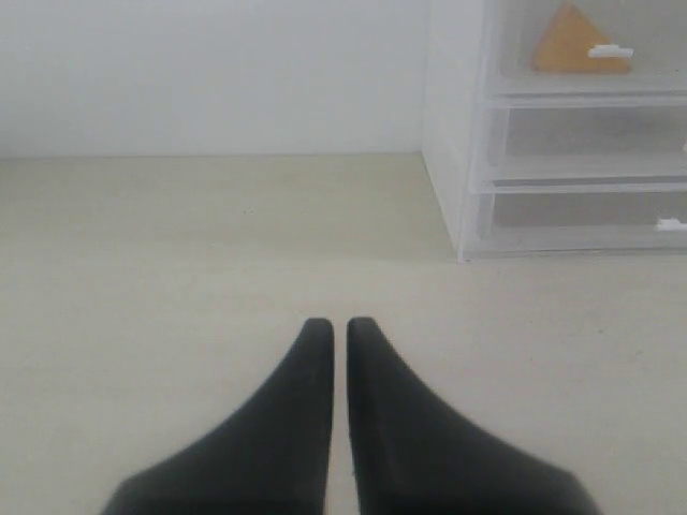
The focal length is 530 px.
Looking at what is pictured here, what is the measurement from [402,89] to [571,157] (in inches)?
10.36

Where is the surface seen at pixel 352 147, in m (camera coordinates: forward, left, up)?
(0.682, -0.014, 0.112)

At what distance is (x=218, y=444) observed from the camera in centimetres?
6.7

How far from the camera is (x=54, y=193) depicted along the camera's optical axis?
0.604 meters

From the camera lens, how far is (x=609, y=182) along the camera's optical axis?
440mm

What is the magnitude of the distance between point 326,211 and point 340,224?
3.2cm

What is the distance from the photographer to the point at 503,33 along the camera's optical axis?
1.248 ft

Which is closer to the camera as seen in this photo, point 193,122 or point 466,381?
point 466,381

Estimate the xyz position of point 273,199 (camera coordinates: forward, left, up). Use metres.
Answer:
(0.587, 0.076, 0.039)

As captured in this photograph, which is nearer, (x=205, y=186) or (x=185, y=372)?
(x=185, y=372)

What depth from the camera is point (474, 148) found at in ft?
1.400

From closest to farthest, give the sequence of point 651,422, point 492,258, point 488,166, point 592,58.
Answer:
point 651,422
point 592,58
point 488,166
point 492,258

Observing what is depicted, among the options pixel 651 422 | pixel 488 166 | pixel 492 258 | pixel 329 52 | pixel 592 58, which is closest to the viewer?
pixel 651 422

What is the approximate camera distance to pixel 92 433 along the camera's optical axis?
1.071 feet

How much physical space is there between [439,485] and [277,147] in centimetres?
65.1

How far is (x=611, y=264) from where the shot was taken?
471 mm

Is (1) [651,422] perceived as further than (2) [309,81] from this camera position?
No

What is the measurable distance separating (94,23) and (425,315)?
19.48 inches

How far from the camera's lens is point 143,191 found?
1.990ft

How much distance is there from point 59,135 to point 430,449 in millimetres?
731

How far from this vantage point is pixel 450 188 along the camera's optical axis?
499 millimetres

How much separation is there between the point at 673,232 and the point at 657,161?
7.6cm

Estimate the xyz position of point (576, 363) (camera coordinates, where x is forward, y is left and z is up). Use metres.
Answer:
(0.371, -0.164, -0.090)
